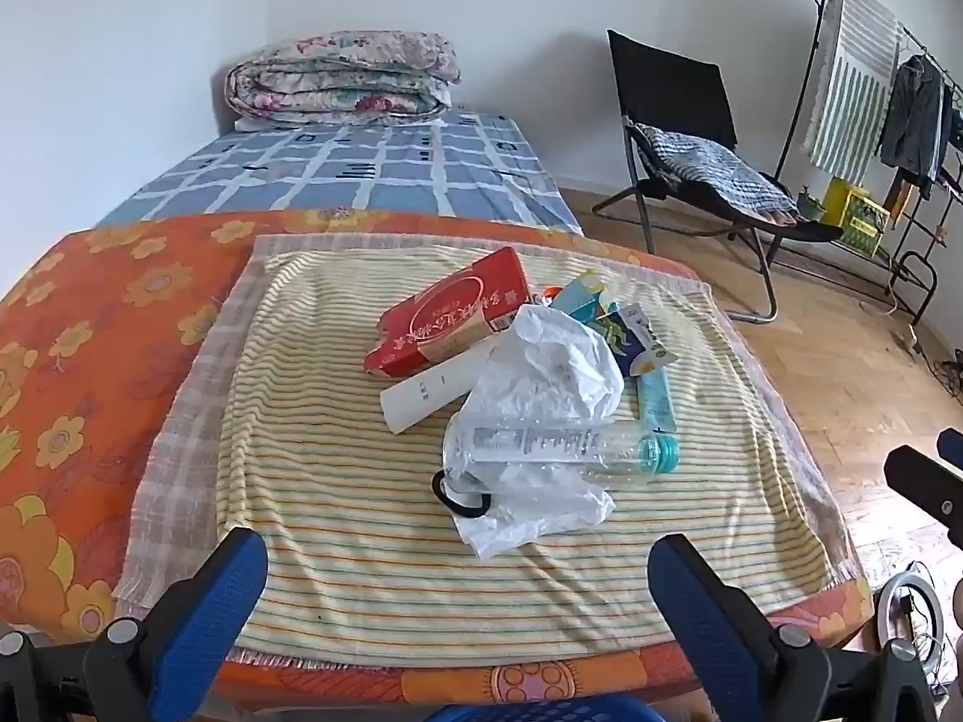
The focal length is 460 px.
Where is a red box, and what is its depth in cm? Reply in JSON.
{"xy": [477, 301], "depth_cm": 36.0}
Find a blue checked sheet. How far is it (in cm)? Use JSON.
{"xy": [469, 166], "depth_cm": 95.8}
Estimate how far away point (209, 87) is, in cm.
101.6
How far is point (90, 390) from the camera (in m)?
0.364
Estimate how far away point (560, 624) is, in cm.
26.8
